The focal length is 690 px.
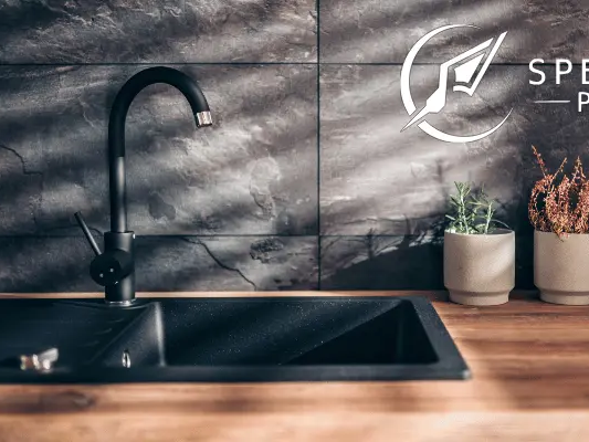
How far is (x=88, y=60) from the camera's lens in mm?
1449

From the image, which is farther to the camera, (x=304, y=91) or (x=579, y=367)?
(x=304, y=91)

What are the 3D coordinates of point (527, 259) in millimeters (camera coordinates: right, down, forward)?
(491, 80, 1432)

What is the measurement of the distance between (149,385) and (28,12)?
36.8 inches

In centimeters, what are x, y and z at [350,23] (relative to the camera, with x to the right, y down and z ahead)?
(12, -40, 142)

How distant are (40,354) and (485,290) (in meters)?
0.77

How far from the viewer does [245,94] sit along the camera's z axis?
144cm

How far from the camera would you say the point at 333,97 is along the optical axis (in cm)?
143

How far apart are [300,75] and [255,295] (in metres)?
0.46

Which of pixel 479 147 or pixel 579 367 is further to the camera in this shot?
pixel 479 147

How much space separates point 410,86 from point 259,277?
507 millimetres

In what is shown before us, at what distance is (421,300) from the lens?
1.31 m

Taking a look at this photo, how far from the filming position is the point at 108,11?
1443 mm

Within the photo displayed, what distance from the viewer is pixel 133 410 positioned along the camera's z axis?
2.64 ft

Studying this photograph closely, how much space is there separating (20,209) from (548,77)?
3.69 feet

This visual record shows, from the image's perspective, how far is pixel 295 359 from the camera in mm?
1319

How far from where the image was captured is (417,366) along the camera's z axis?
0.89 meters

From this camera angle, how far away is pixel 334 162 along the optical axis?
1.44m

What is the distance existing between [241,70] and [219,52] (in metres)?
0.06

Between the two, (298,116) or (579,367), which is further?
(298,116)

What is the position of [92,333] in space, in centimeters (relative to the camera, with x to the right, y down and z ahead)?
(-33, 19, 118)
